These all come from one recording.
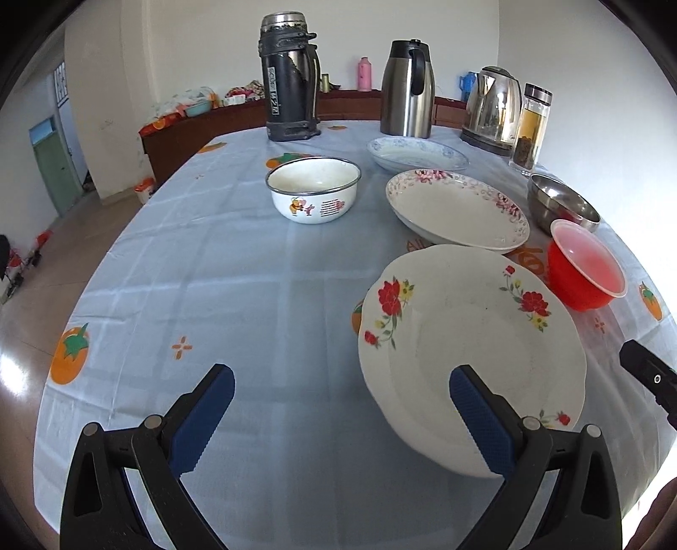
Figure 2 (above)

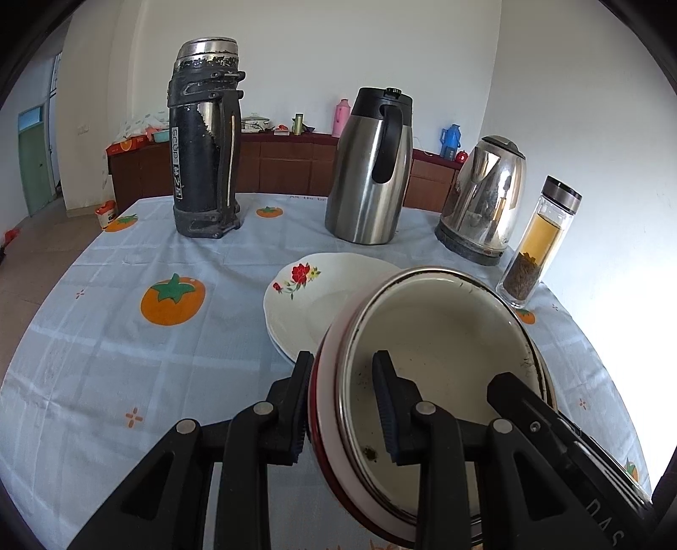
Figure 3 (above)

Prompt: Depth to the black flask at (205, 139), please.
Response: Close to 11 inches.

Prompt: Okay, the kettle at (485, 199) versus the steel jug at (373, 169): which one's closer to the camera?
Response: Closer: the steel jug

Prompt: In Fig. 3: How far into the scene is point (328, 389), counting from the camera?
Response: Around 3 inches.

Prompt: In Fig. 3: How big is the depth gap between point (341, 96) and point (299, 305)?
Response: Around 61 inches, I think.

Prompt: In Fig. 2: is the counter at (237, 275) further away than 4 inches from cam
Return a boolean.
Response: true

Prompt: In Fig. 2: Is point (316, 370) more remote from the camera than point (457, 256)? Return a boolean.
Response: false

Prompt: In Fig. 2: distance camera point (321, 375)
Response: I'd estimate 7 inches.

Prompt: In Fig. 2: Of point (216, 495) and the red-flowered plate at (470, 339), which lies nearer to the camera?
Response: Point (216, 495) is closer to the camera.

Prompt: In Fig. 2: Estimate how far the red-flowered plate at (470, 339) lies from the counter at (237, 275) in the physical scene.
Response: Estimated: 8 inches.

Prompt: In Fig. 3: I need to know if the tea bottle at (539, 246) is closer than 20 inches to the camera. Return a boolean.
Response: true

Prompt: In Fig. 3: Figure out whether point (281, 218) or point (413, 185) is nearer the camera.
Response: It's point (281, 218).

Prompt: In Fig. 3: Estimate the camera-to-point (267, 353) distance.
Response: Somewhere near 10 inches.

